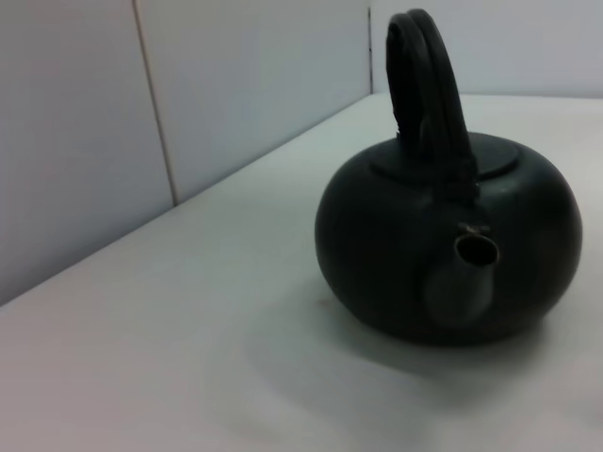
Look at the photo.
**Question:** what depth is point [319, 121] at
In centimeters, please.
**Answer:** 68.4 cm

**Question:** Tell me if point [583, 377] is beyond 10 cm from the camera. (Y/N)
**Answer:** Y

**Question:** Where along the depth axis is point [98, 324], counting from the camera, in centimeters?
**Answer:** 33.9 cm

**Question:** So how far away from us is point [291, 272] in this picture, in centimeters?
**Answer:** 37.3 cm

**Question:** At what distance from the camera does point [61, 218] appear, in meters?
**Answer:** 0.403 m

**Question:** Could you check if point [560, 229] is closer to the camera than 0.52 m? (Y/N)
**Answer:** Y

